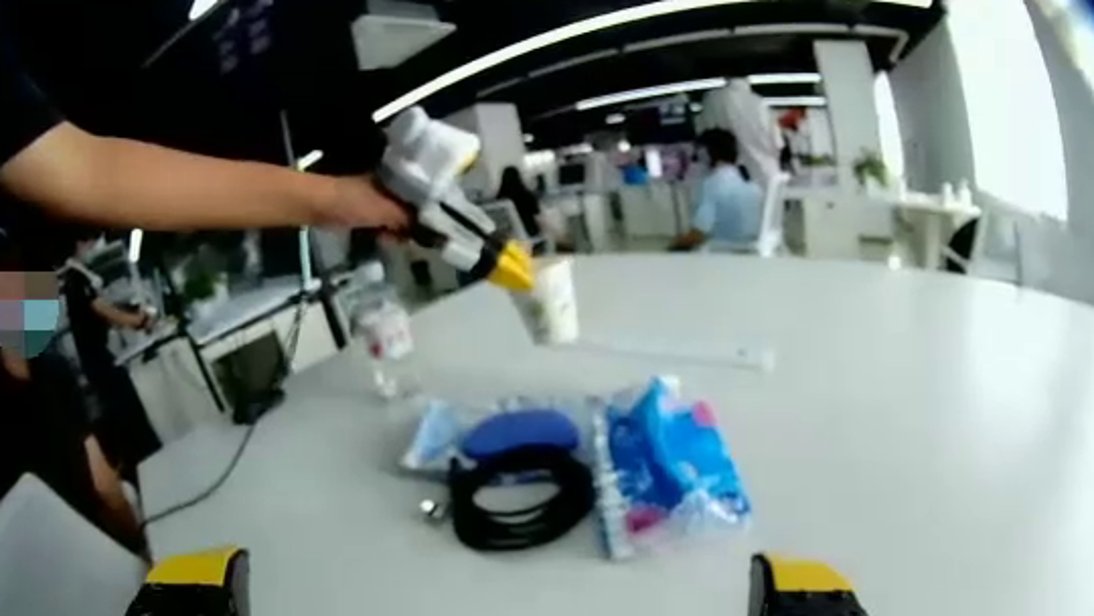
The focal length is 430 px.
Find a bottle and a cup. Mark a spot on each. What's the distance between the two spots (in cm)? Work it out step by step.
Bottle: pixel (379, 319), depth ≈ 49.9 cm
Cup: pixel (550, 319), depth ≈ 42.6 cm
Offset in the image plane ≈ 19.3 cm
Depth offset = 49.9 - 42.6 = 7.3 cm
Distance = √(offset in the image plane² + depth offset²) = √(19.3² + 7.3²) = 20.6 cm
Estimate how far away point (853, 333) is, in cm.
42.3
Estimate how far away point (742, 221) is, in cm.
181.9
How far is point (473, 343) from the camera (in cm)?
69.4
